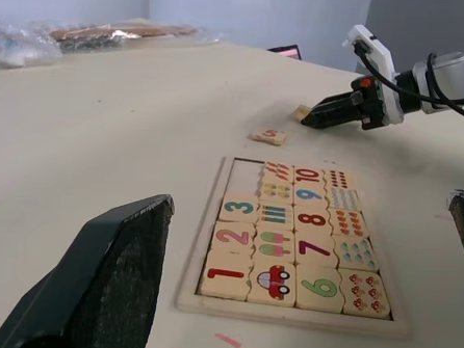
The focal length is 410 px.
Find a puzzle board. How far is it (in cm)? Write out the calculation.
Position in the image: (286, 252)
Edges: (199, 231), (384, 254)
Size in the image = √((384 − 199)² + (254 − 231)²) = 186 px
Real size ≈ 13.0 cm
Distance = focal length × real size ÷ size in the image = 410 × 13.0 ÷ 186 = 28.7 cm
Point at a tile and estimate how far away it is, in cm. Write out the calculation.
Position in the image: (318, 283)
Edges: (297, 288), (340, 289)
Size in the image = √((340 − 297)² + (289 − 288)²) = 43 px
Real size ≈ 2.6 cm
Distance = focal length × real size ÷ size in the image = 410 × 2.6 ÷ 43 = 24.8 cm
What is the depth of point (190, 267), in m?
0.24
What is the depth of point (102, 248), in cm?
6.6
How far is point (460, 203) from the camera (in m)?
0.10
